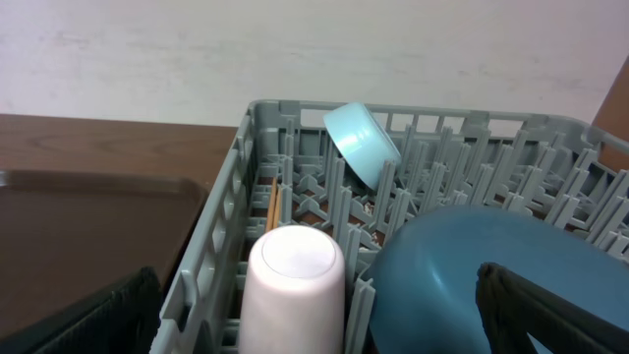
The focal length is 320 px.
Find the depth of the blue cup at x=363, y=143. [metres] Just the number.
0.356
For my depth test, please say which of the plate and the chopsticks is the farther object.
chopsticks
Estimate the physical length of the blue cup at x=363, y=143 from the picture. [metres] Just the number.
0.092
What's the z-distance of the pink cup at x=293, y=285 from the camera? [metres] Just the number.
0.170
